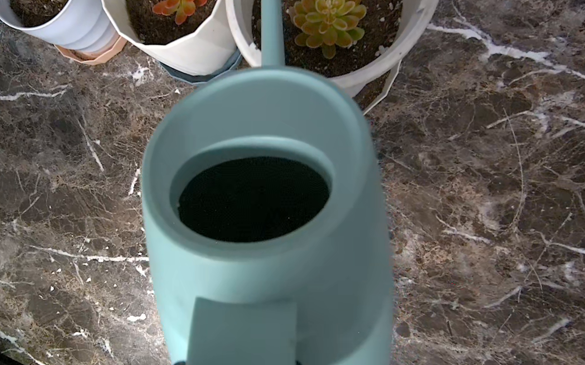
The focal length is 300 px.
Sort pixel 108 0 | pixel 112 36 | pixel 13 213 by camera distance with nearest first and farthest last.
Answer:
pixel 108 0
pixel 112 36
pixel 13 213

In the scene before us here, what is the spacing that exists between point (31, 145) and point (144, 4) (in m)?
0.291

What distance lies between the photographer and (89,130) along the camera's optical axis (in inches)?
16.15

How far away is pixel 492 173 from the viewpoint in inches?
15.60

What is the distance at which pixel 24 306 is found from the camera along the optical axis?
406 millimetres

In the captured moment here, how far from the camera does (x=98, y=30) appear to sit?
352mm

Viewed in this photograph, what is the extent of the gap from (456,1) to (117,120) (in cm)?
44.8

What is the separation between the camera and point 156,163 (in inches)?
3.33

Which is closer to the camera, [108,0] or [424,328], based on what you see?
[108,0]

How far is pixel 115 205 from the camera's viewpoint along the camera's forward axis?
0.407 meters

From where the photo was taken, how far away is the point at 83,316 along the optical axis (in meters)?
0.403

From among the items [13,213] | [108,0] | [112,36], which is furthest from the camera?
[13,213]

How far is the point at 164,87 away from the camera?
1.340 feet

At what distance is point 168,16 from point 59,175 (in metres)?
0.286

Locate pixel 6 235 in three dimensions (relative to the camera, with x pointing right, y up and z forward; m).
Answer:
(-0.462, -0.079, 0.410)

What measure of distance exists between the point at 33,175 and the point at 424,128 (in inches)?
21.92

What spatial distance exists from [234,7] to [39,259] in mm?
452

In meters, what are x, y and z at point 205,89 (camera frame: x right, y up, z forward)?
(-0.029, 0.028, 0.097)

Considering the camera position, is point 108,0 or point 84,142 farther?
point 84,142

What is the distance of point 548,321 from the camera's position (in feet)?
1.282

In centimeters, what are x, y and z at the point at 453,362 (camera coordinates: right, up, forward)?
(18.2, -19.7, 39.1)

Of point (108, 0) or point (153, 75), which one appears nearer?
point (108, 0)

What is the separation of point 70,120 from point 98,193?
0.373ft
